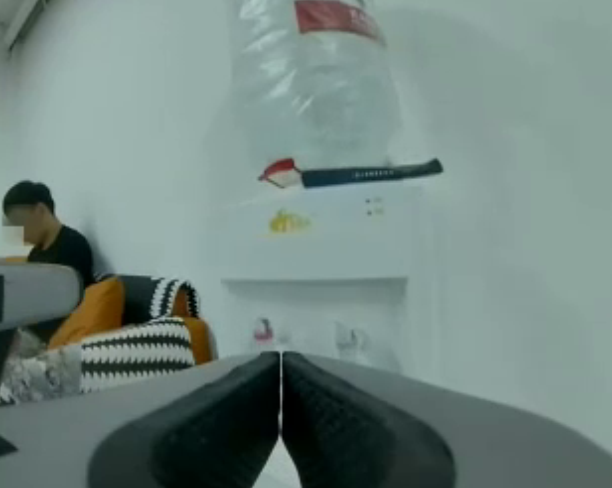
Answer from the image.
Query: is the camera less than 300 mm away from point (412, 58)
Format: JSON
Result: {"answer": false}
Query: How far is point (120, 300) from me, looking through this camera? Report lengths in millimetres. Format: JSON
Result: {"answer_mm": 831}
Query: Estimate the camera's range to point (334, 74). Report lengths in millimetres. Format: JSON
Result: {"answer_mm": 350}
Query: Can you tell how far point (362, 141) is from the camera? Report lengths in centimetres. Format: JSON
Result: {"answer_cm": 38}
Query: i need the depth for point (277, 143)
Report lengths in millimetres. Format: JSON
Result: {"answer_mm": 398}
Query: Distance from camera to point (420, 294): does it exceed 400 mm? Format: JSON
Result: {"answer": false}
